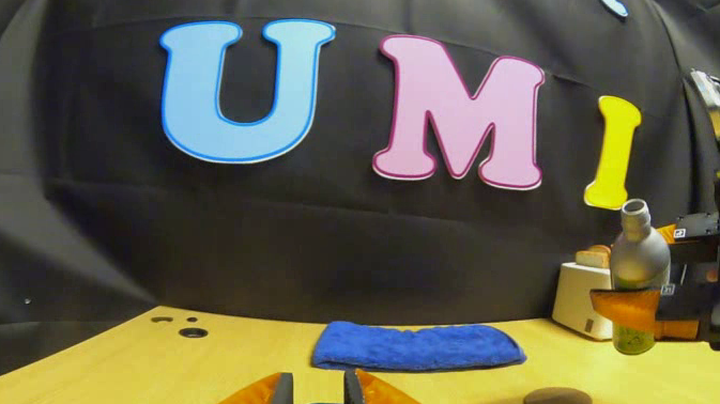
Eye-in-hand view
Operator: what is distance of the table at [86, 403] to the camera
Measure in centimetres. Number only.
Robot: 21.1
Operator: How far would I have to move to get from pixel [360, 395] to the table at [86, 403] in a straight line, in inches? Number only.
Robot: 13.5
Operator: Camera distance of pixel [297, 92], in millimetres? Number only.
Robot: 581
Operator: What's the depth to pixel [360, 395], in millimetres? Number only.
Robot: 104
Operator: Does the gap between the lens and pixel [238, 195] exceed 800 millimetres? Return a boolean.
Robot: False
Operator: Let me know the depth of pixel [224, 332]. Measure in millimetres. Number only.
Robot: 550
